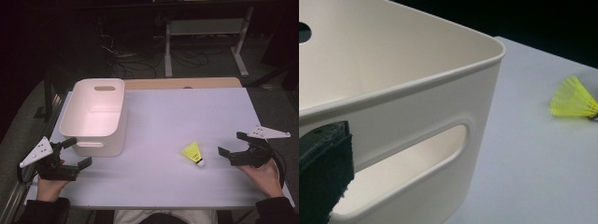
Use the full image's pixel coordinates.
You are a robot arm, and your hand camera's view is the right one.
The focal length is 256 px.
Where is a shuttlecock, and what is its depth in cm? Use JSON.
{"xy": [576, 97], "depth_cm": 37.6}
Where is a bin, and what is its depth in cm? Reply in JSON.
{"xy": [382, 91], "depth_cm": 10.5}
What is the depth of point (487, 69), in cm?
15.0
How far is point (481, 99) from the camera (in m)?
0.162
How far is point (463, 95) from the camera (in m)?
0.146
